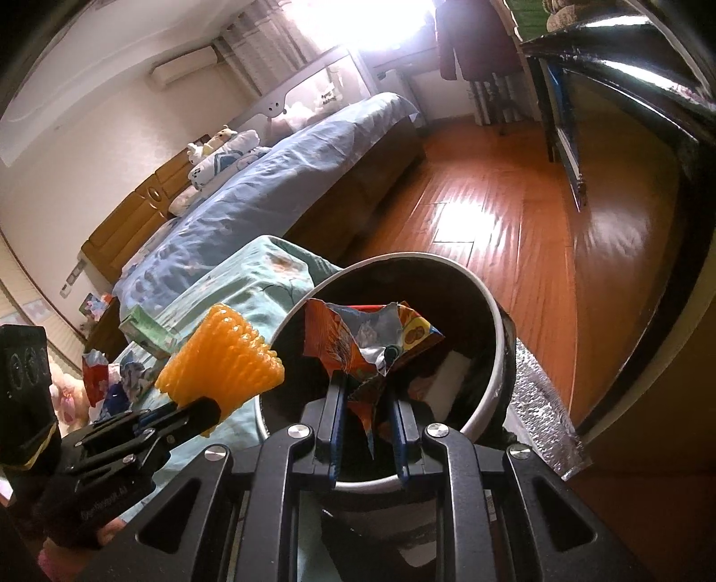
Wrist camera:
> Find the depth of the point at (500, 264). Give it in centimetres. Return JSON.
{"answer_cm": 79.2}
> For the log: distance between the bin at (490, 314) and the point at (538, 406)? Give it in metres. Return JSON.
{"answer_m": 0.264}
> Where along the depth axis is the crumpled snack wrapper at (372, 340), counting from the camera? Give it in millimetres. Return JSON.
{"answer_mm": 120}
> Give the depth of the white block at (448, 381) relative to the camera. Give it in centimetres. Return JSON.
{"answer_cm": 27.1}
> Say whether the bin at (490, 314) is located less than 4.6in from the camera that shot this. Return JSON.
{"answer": false}
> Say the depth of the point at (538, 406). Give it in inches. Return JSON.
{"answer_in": 12.8}
